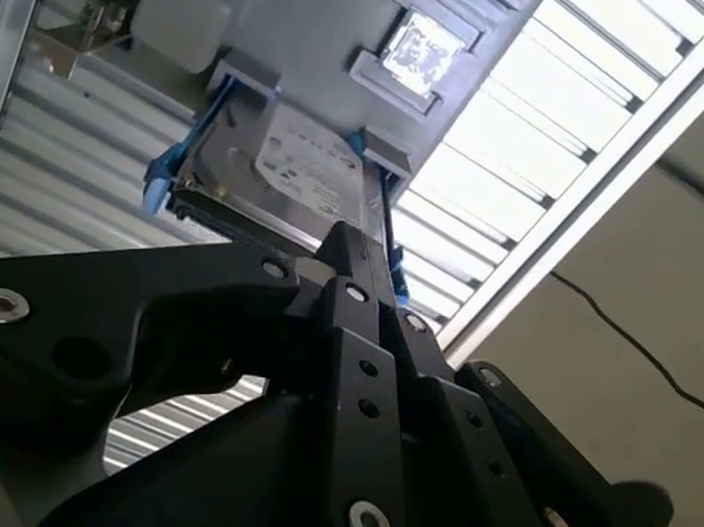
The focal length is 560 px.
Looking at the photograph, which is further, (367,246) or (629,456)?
(629,456)

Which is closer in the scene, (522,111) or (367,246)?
(367,246)

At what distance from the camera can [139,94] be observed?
0.342 metres

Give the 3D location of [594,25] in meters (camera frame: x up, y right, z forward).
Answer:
(0.140, 0.142, 0.329)

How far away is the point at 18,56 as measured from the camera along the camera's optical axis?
0.326m

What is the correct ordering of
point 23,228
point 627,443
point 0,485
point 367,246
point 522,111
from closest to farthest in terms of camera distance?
point 0,485 → point 367,246 → point 522,111 → point 23,228 → point 627,443

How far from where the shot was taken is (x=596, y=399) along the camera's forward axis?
5.179 feet

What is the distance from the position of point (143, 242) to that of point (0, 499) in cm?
35.6

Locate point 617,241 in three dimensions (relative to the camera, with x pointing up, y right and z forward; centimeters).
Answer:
(5.2, 61.9, 130.7)

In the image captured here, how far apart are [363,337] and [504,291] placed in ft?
1.121

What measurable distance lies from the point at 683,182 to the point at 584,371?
104.8 cm

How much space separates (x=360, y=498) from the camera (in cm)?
6.4

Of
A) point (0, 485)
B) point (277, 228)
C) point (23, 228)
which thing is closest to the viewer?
point (0, 485)

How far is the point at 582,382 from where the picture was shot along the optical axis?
1.542m

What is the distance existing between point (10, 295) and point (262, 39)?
28.4cm

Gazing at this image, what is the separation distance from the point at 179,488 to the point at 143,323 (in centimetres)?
2.9

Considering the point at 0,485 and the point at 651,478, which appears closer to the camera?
the point at 0,485

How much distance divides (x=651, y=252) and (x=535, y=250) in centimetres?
107.7

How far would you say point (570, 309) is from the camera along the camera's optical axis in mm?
1412

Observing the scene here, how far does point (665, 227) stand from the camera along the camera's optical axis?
129.0 centimetres

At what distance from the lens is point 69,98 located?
34.3cm

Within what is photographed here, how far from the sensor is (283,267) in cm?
11.5

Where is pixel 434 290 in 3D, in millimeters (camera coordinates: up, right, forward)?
(-20, 62, 424)
